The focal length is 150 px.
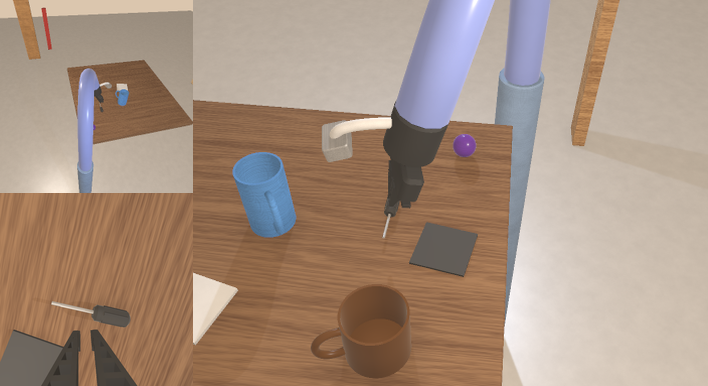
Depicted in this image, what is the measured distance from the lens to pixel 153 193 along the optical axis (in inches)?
6.51

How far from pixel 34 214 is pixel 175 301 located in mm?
190

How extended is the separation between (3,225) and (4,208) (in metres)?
0.015

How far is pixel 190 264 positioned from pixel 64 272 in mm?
150

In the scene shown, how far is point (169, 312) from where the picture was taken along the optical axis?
19.6 cm

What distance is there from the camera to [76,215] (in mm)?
155

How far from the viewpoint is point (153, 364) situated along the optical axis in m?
0.207

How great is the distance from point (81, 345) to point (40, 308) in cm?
6.8

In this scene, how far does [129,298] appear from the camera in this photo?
0.183m

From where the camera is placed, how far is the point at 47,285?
16.2 centimetres

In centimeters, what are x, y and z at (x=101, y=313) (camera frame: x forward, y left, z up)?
(16.0, -0.5, -2.6)

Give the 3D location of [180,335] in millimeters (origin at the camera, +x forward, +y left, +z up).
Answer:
(206, -109, -61)

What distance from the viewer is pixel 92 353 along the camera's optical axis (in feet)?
0.617

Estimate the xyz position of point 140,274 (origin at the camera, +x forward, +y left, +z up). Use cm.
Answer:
(18.0, -5.1, 1.8)

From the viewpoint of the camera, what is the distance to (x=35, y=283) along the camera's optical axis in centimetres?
16.0

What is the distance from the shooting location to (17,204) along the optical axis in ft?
0.468
